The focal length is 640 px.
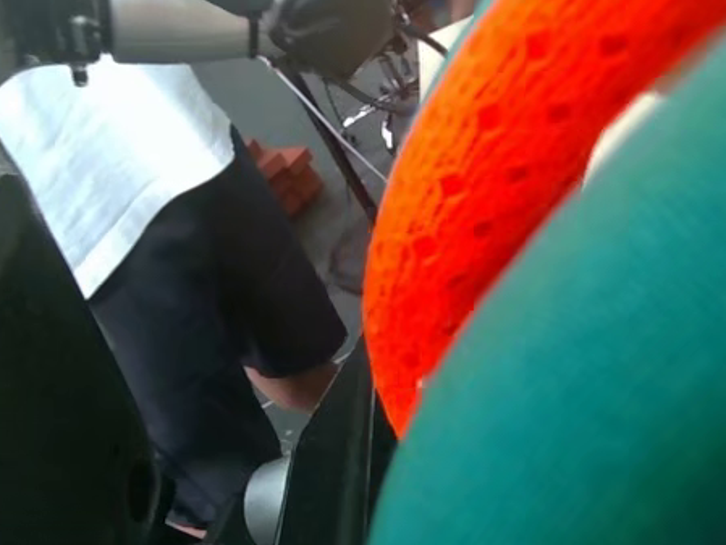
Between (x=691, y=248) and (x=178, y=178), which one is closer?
(x=691, y=248)

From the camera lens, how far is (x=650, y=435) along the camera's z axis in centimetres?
5.1

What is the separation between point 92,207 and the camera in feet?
2.113

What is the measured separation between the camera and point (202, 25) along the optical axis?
0.307 metres

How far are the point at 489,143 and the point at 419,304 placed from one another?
0.019 metres

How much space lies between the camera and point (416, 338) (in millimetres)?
70

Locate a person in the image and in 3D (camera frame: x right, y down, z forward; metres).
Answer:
(147, 194), at (-0.215, -0.078, 0.657)

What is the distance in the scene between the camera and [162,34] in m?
0.307

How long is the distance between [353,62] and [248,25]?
0.056m

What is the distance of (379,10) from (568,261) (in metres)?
0.289

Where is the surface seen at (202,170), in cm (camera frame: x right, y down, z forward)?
(-16.5, -10.6, 67.5)

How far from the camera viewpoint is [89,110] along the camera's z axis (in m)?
0.607

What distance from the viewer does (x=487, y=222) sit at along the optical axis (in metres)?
0.065

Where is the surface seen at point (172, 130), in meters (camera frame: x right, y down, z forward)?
(-0.189, -0.142, 0.649)

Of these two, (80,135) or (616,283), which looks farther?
(80,135)

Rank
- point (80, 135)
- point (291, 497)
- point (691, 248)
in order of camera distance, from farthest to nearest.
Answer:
1. point (80, 135)
2. point (291, 497)
3. point (691, 248)

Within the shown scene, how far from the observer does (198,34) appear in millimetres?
309

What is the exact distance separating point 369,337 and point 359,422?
10 millimetres
